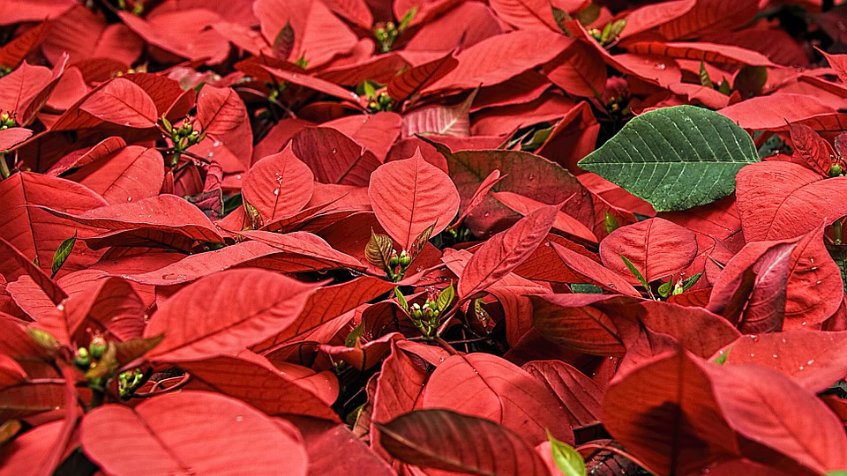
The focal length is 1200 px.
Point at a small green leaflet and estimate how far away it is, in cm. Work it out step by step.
Position in the image: (674, 156)
Opposite edges: (579, 163), (755, 151)
Size in the image = √((755 - 579)² + (163 - 151)²) = 176 px
Actual size ≈ 10.3 cm
Distance = focal length · actual size / size in the image = 1200 · 10.3 / 176 = 70.2 cm
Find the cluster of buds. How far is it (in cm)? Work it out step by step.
Position in the image: (97, 361)
Opposite edges: (95, 387), (98, 336)
Size in the image = √((98 - 95)² + (387 - 336)²) = 51 px
Actual size ≈ 2.2 cm
Distance = focal length · actual size / size in the image = 1200 · 2.2 / 51 = 51.8 cm
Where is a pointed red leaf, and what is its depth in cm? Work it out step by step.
Position in the image: (149, 218)
Opposite edges: (41, 207), (214, 226)
Size in the image = √((214 - 41)² + (226 - 207)²) = 174 px
Actual size ≈ 9.3 cm
Distance = focal length · actual size / size in the image = 1200 · 9.3 / 174 = 64.1 cm
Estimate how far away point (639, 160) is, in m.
0.698
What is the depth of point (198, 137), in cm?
75.9
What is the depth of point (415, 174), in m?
0.647
